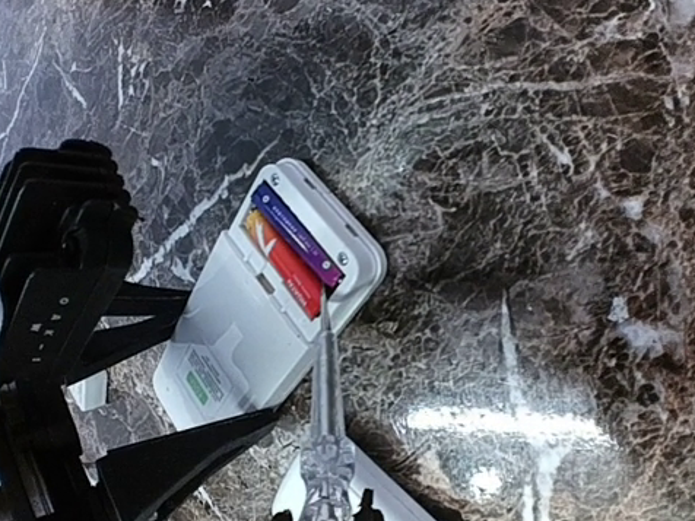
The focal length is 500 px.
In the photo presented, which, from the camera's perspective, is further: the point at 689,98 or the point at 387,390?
the point at 387,390

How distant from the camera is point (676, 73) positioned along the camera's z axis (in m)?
0.092

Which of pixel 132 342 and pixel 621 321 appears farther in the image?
pixel 132 342

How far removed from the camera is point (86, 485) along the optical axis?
127mm

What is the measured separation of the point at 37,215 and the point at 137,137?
0.571 feet

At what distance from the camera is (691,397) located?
98mm

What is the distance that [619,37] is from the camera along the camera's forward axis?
0.099 m

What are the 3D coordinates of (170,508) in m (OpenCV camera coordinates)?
(-0.064, 0.090, 0.158)

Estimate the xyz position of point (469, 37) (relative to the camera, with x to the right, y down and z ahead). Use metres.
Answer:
(0.033, -0.060, 0.124)

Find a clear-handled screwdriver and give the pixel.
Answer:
(326,453)

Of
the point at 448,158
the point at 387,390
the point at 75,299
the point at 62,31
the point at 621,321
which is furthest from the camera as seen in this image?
the point at 62,31

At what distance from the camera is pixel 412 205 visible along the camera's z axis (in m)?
0.143

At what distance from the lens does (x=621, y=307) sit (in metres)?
0.108

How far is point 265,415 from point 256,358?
0.021 meters

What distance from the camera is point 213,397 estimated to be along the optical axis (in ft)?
0.622

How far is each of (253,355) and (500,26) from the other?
13.2cm

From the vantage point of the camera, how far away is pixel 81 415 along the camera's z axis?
1.197ft

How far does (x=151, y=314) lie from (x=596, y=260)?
0.160 m
